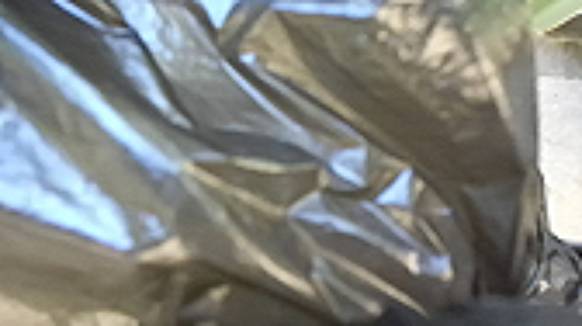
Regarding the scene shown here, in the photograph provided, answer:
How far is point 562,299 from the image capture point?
144 millimetres

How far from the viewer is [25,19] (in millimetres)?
118

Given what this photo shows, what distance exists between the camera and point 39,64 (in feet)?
0.359

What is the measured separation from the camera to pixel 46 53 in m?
0.110

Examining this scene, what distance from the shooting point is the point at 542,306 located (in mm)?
114

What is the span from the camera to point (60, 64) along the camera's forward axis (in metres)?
0.109

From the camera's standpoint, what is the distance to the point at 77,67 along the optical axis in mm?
111

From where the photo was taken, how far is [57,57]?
10.9 cm
